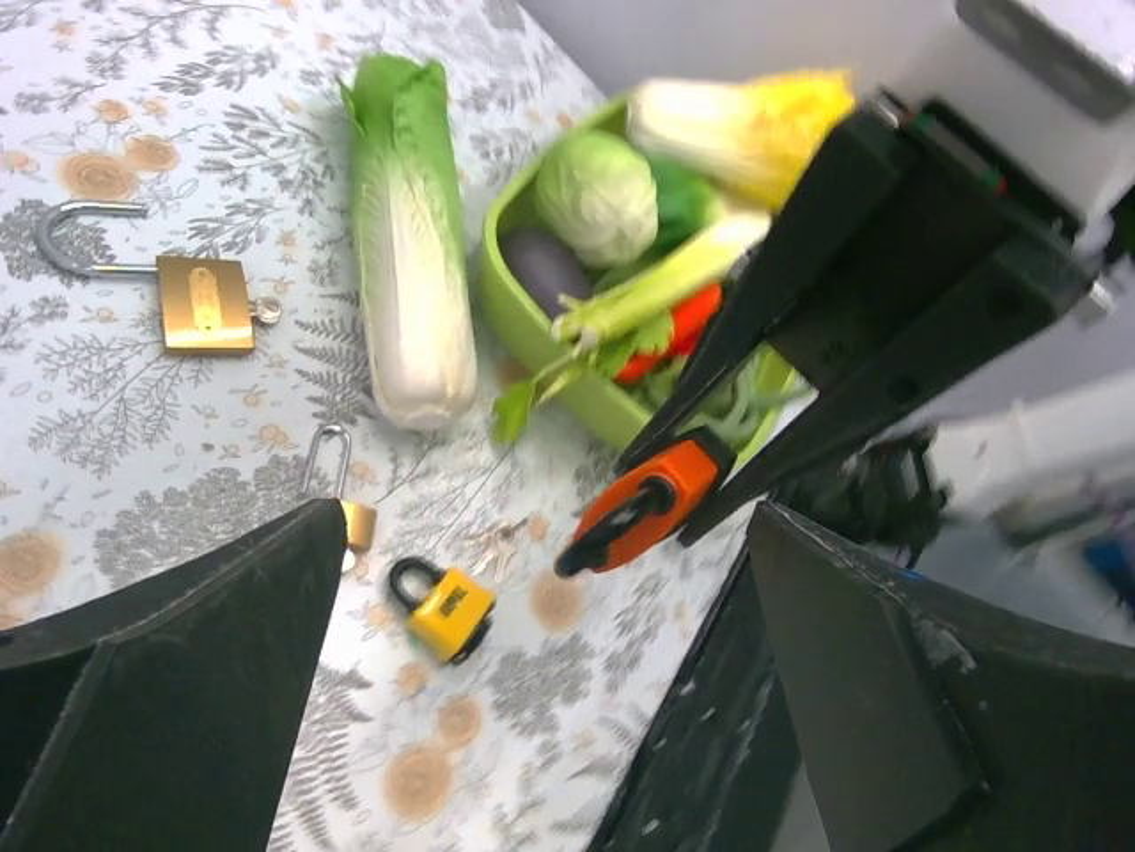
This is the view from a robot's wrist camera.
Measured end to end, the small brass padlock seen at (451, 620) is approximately 0.073 metres.
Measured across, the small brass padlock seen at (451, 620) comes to 0.046 metres.
